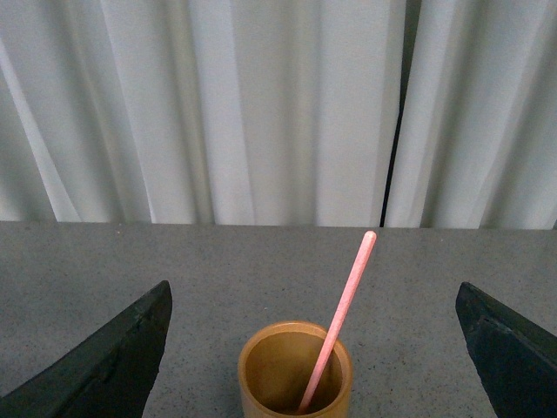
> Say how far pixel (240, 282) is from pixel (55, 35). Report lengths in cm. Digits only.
45.7
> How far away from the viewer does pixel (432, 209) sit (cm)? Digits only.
66.9
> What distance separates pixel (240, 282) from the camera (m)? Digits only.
0.525
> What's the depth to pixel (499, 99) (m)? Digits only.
0.523
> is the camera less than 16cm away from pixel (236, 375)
no
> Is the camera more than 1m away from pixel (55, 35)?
no
